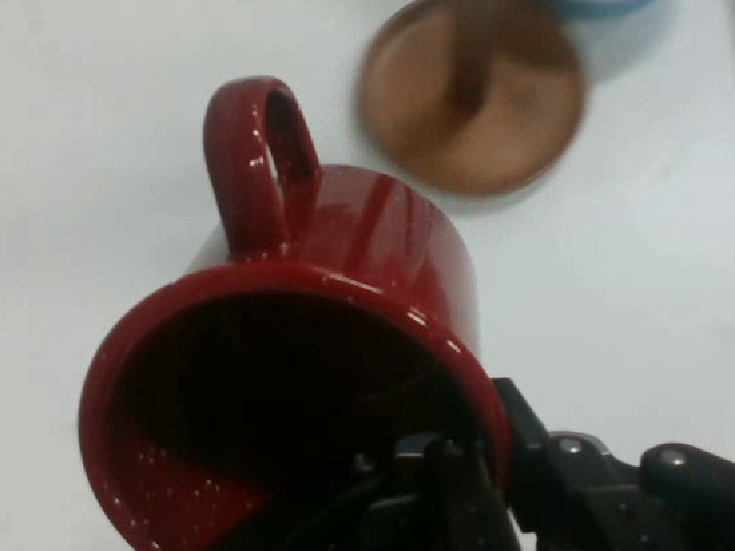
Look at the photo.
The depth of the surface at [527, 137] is 0.510 m.
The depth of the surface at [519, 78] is 0.519 m.
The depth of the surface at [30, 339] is 0.516 m.
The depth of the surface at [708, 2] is 0.528 m.
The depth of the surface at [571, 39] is 0.521 m.
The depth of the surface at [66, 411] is 0.503 m.
